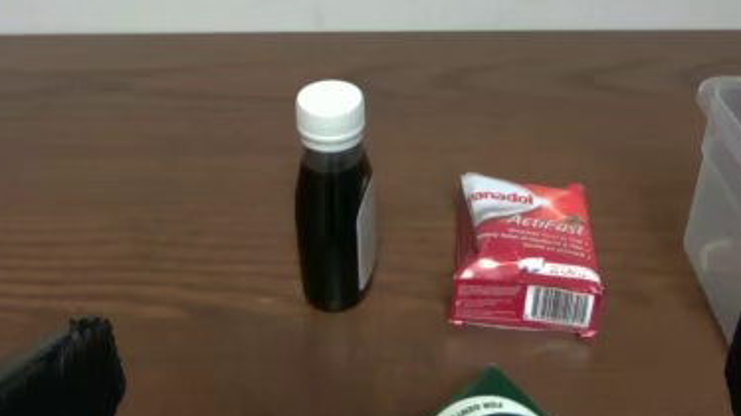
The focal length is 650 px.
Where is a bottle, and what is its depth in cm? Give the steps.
Location: (335, 224)
Endpoints: (296, 197), (373, 193)
Size in the image = sqrt((373 - 296)**2 + (197 - 193)**2) = 77 px
True size ~ 3.5 cm
Distance = focal length * true size / size in the image = 650 * 3.5 / 77 = 29.5 cm
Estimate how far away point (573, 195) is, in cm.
34.7
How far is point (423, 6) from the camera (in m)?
0.606
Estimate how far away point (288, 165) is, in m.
0.432
